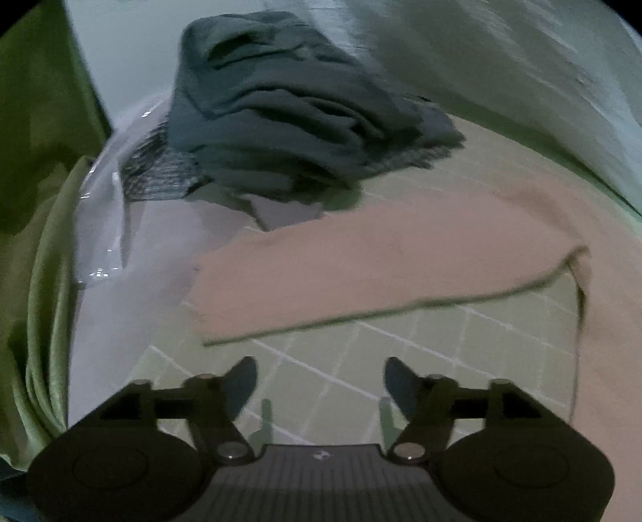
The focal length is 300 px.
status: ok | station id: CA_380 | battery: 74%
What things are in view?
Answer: A heap of dark grey fabric, a long pinkish cloth, green fabric, clear plastic, a pale sheet-like material, a surface with a grid of light lines, and a black two-fingered gripper.
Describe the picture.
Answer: A black gripper is held open over a light-lined surface where a long pinkish cloth lies in front of a crumpled heap of dark grey fabric, with green fabric at the left.
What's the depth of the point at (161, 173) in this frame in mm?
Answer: 323
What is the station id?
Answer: The station id is CA_380.
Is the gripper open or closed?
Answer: Open
